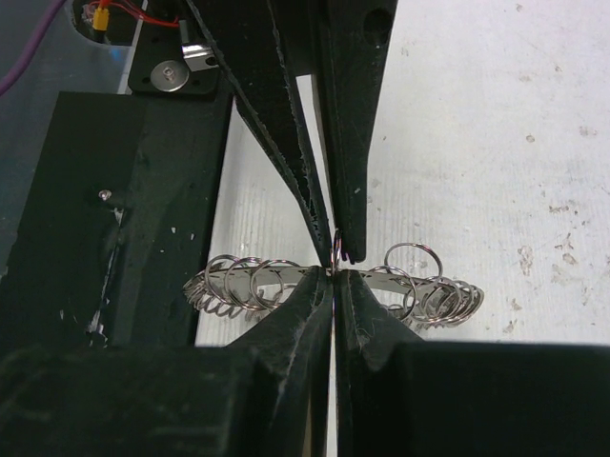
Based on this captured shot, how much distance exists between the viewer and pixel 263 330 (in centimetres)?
8.9

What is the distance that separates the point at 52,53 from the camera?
36.0cm

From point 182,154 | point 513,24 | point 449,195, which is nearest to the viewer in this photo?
point 449,195

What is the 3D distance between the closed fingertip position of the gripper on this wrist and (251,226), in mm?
163

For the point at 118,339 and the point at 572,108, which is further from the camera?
the point at 572,108

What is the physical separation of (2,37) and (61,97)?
0.086 m

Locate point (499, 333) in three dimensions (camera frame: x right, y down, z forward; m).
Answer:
(0.132, 0.071, 0.269)

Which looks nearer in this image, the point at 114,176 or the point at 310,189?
the point at 310,189

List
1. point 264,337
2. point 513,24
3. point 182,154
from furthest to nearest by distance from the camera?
1. point 513,24
2. point 182,154
3. point 264,337

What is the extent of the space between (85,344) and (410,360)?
29.5 cm

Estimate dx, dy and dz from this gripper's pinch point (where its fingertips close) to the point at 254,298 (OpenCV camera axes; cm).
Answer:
(-3.0, 1.0, 1.7)

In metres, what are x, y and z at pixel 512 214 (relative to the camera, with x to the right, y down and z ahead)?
(0.154, -0.010, 0.295)

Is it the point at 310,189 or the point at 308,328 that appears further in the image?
the point at 310,189

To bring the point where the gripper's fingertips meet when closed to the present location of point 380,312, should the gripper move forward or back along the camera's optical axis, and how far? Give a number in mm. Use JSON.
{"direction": "back", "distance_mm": 51}

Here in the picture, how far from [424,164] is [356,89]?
212 mm

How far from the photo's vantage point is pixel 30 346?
0.926 feet

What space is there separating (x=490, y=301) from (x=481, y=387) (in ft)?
0.895

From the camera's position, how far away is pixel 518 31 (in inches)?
13.74

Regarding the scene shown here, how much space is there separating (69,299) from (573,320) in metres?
0.344

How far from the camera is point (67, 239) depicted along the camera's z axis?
305mm

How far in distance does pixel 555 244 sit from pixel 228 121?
0.266 meters

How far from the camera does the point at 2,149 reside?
1.091 feet

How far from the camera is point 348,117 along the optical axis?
118 millimetres

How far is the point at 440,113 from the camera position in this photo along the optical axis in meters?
0.326

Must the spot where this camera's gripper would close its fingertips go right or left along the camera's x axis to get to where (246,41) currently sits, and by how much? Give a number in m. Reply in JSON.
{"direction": "left", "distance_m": 0.025}

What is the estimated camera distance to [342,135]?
0.396 feet

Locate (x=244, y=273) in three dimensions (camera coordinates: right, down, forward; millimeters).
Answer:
(-23, 17, 161)
